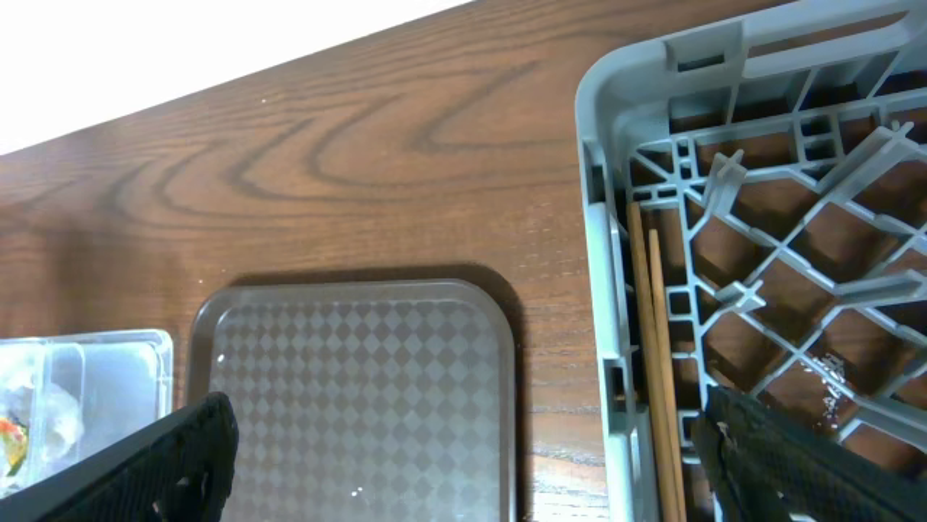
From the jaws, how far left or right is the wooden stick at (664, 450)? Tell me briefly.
108 mm to the right, roughly.
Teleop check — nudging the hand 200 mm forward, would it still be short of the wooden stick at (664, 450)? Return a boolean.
false
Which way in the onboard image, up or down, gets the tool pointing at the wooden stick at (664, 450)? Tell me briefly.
Down, in its own frame.
